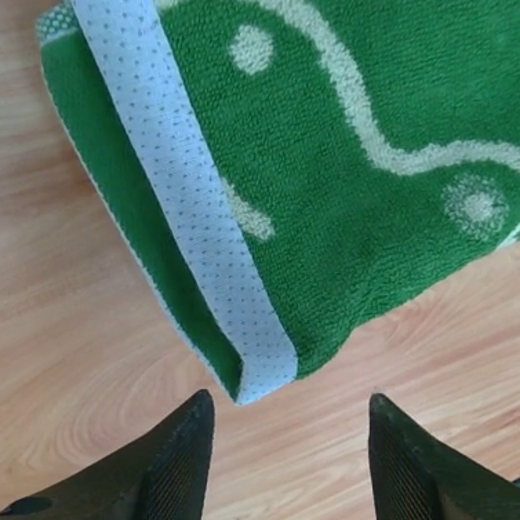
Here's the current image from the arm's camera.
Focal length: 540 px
Distance, please: fingertips to the green towel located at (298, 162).
[A] 0.144 meters
[B] 0.048 meters
[C] 0.099 meters
[D] 0.069 meters
Answer:
D
